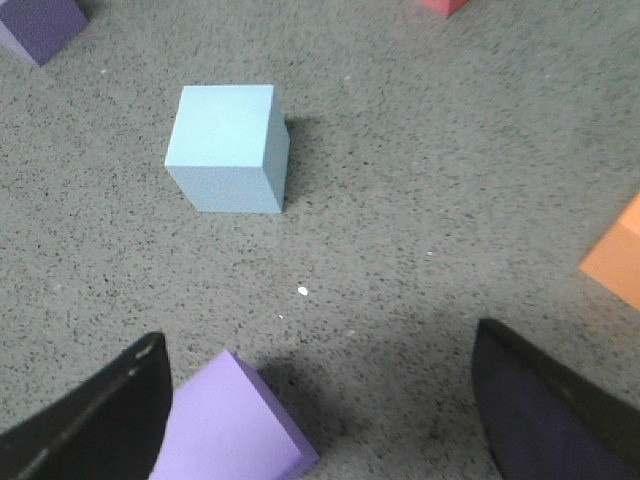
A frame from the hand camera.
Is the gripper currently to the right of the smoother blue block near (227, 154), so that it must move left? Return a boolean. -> True
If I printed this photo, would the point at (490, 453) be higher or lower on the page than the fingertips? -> Lower.
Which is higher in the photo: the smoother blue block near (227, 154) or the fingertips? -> The smoother blue block near (227, 154).
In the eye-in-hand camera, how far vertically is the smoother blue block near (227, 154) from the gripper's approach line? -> 1.0 cm up.
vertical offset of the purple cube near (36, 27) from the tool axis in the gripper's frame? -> 8.3 cm up.
